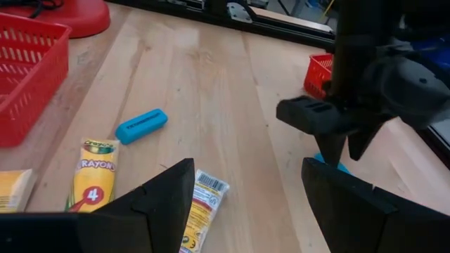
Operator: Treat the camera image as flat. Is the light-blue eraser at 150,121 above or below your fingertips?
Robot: Above.
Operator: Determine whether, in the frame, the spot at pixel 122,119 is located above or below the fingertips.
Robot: Above.
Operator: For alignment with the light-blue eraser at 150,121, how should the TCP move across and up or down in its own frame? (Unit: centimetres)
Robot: Left by 9.7 cm, down by 2.8 cm.
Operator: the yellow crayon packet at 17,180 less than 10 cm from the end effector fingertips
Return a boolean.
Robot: False
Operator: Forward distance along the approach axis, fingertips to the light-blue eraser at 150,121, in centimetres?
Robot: 14.9 cm.
